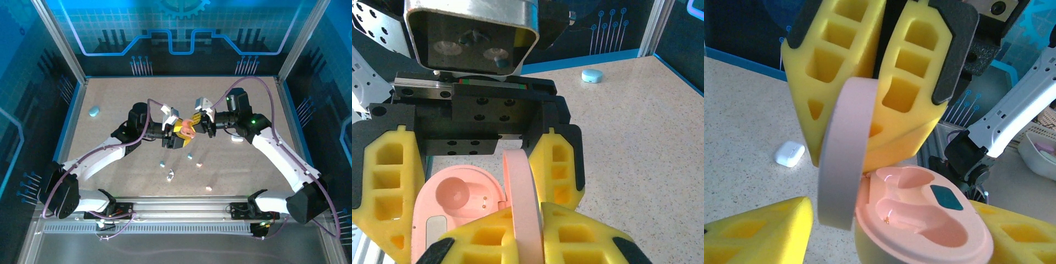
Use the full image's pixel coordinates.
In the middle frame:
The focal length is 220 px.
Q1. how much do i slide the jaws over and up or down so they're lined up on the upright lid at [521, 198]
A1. 0.1 inches to the left, then 0.9 inches up

